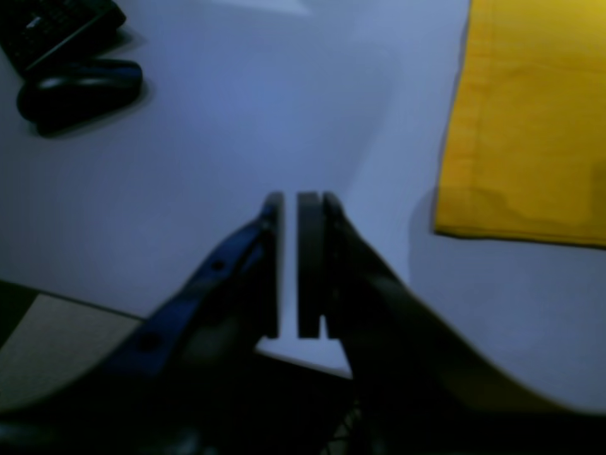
Is the black mouse at (77, 91) more than 8.8 centimetres in width? (Y/N) N
How much distance lies between the black mouse at (77, 91) and the keyboard at (50, 24), point to point? [cm] Just the number. 16.5
Length of the black mouse at (77, 91)? [cm] Just the number. 11.3
What's the depth to the keyboard at (50, 24)? [cm] Just the number. 39.1
